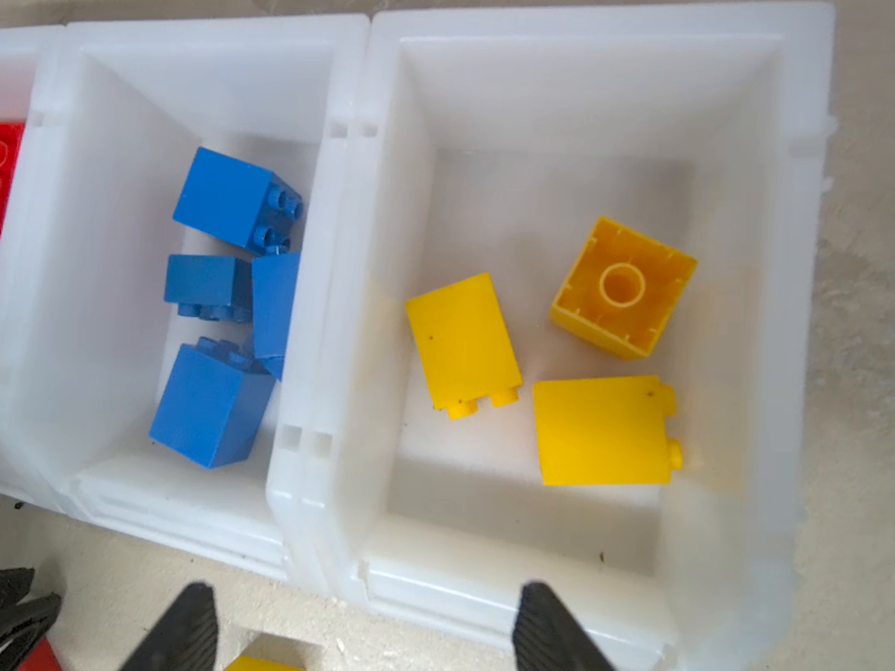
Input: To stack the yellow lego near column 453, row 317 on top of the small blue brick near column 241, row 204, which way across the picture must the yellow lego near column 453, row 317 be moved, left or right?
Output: left
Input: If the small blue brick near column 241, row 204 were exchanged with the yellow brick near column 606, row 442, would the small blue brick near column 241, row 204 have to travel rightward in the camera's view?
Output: yes
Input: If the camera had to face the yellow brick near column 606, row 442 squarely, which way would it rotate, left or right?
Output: right
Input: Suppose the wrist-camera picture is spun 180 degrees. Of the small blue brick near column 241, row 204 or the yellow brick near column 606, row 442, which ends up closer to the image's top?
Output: the yellow brick
